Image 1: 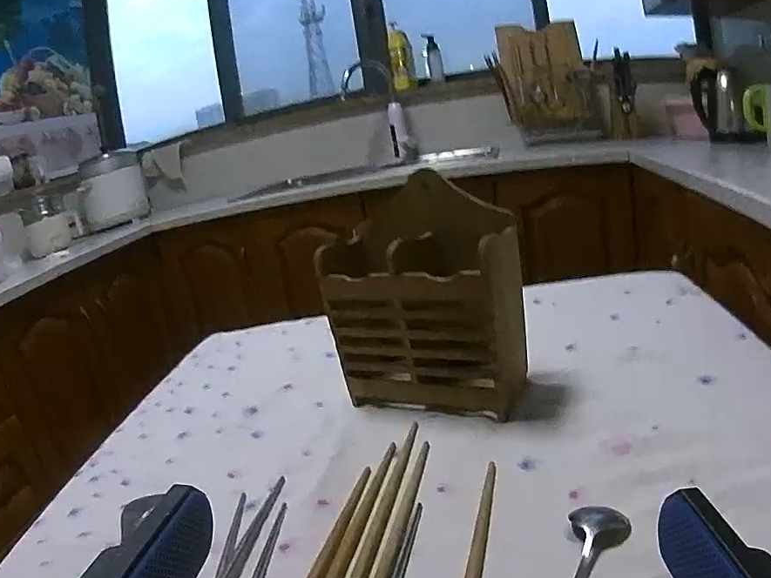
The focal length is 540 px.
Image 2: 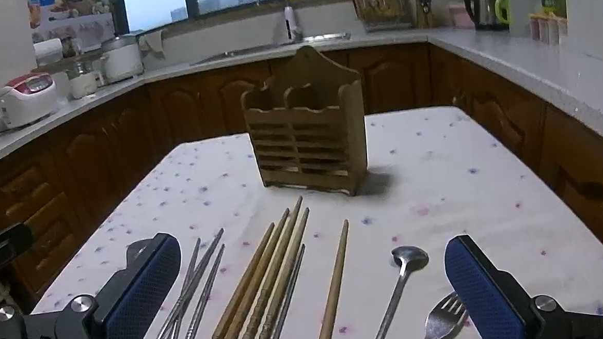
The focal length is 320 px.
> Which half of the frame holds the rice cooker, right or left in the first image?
Left.
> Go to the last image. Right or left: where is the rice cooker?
Left.
